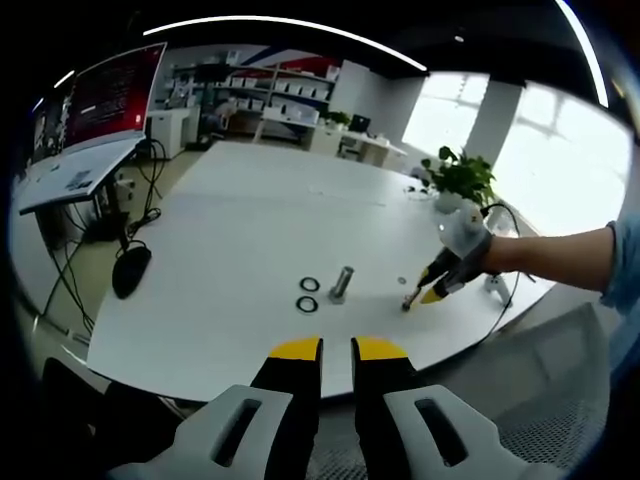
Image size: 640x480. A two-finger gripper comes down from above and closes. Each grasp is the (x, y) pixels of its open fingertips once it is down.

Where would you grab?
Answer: [[327, 278], [358, 286]]

